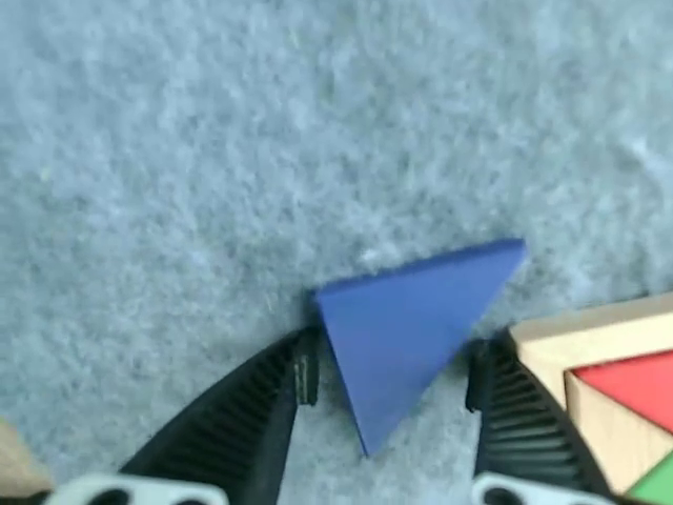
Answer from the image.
The loose blue triangle seen at [405, 317] has a depth from the camera of 10.8 cm.
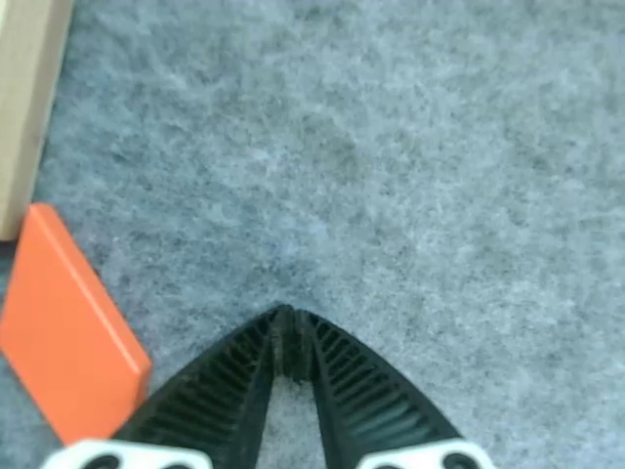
The surface at [384, 415] has a depth from the camera of 8.6 cm.
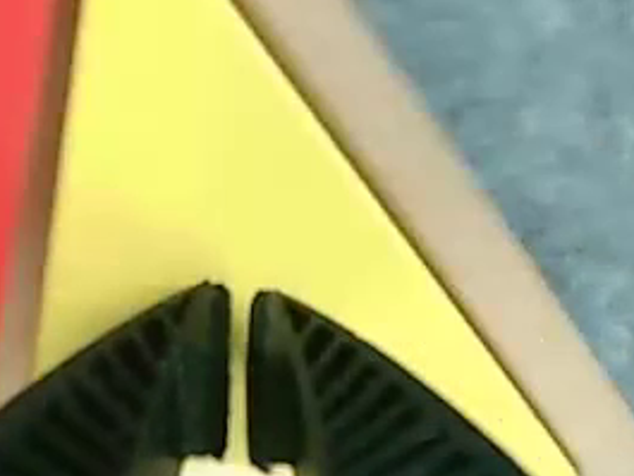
The yellow triangle seen at [204, 161] has a depth from the camera of 12.7 cm.
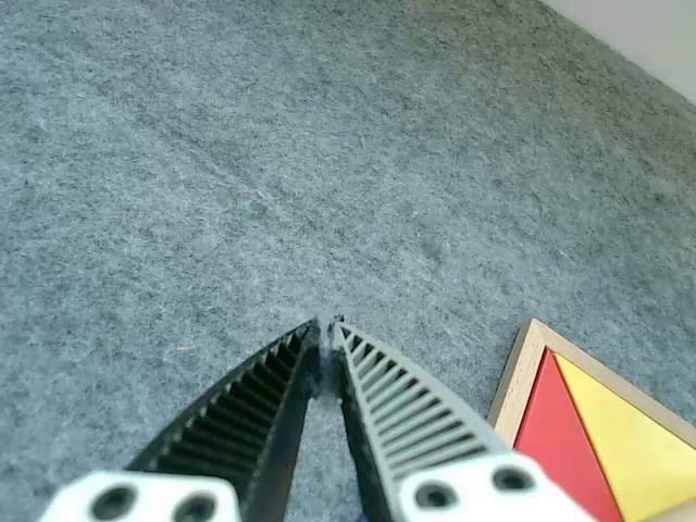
The tray seen at [520, 370] has a depth from the camera of 20.0 cm.
